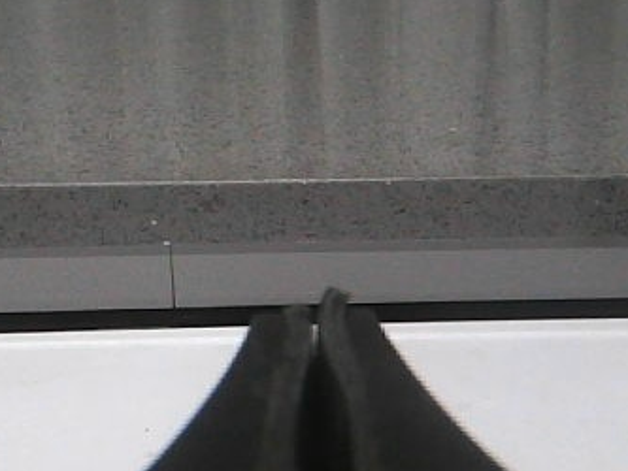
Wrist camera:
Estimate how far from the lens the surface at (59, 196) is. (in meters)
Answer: 0.528
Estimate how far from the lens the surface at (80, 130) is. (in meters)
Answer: 0.611
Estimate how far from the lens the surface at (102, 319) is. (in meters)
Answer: 0.580
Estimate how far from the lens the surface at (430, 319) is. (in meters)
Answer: 0.586
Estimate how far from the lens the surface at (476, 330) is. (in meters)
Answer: 0.566
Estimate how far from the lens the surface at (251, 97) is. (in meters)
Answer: 0.678
